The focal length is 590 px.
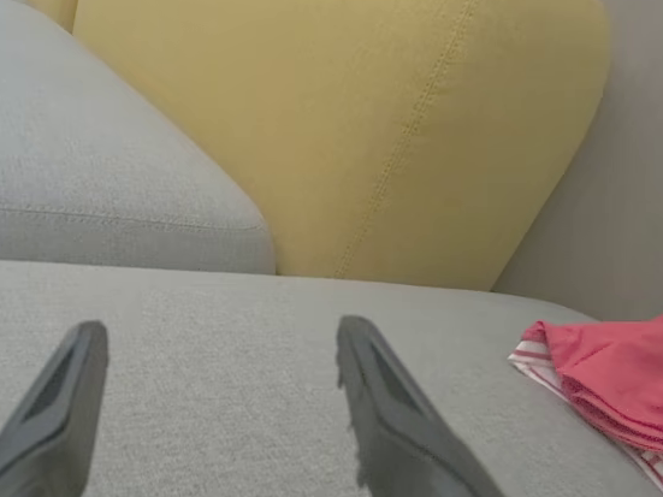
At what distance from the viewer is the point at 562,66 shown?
67.4 centimetres

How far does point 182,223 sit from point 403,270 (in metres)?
0.269

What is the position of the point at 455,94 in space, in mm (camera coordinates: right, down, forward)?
(117, -149, 613)

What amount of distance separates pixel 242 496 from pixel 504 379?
236 millimetres

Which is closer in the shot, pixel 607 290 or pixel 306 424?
pixel 306 424

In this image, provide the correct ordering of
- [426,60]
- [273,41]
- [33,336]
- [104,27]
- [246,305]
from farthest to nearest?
1. [104,27]
2. [273,41]
3. [426,60]
4. [246,305]
5. [33,336]

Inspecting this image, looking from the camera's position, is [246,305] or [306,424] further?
[246,305]

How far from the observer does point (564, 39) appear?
66.0 centimetres

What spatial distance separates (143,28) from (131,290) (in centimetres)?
86.4

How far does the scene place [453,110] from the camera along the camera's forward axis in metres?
0.619

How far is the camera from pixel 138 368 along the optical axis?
25.5 centimetres

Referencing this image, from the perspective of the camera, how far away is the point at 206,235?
1.894 feet

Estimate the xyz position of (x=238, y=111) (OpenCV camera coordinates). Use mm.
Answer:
(-125, -184, 796)

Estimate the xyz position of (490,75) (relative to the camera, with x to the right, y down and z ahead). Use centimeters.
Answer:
(15.0, -16.7, 62.0)

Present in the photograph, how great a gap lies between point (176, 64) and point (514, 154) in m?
0.541

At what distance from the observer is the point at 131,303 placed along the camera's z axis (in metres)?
0.309

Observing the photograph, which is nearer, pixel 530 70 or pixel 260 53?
pixel 530 70

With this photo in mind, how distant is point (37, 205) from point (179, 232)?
137 mm

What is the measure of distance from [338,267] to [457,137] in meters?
0.180

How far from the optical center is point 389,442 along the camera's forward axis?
7.9 centimetres

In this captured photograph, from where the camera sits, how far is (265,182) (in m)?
0.743

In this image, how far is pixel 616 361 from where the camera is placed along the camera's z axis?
1.311 feet

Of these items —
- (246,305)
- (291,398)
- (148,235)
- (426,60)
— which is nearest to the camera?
(291,398)
